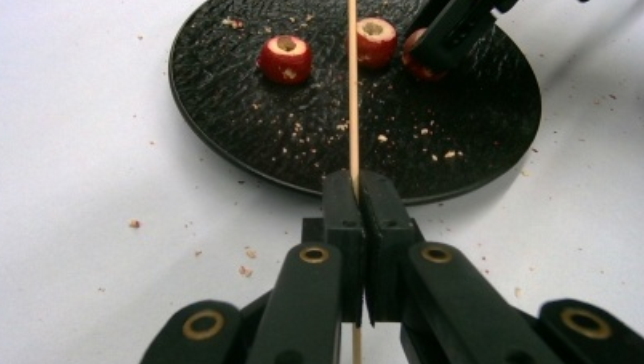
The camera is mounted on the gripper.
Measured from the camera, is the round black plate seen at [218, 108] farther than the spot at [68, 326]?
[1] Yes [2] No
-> 1
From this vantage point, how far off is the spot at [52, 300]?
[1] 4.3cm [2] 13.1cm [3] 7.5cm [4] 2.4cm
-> 2
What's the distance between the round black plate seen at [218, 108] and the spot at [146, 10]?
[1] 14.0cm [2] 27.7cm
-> 1
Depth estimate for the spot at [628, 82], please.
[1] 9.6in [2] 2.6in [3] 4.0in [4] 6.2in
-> 1
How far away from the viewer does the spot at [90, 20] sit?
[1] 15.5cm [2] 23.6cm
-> 2
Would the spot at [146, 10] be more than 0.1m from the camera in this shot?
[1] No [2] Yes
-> 2
